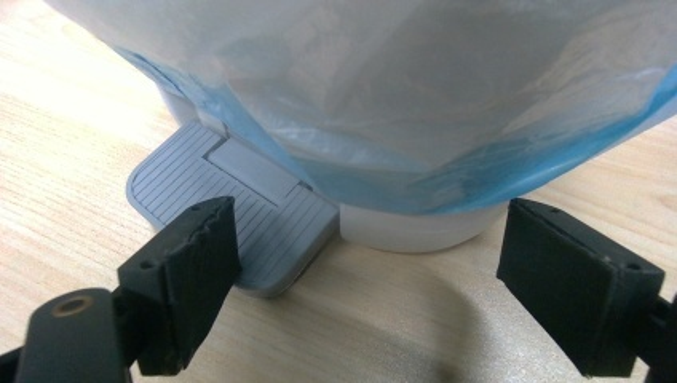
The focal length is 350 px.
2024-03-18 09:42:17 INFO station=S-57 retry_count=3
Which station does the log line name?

S-57

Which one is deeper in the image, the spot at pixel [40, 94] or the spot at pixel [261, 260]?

It would be the spot at pixel [40, 94].

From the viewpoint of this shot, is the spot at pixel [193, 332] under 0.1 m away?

Yes.

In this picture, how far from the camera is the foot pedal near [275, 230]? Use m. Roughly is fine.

It's about 0.09 m away.

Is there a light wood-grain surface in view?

Yes, there is.

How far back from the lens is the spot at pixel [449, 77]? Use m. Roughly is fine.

It's 0.05 m away.

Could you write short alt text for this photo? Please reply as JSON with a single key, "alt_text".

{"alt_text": "Black gripper fingers in front of a white bin with a ribbed grey pedal and a translucent, blue-edged plastic bag hanging over it"}

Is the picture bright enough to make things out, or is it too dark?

Bright enough to make things out.

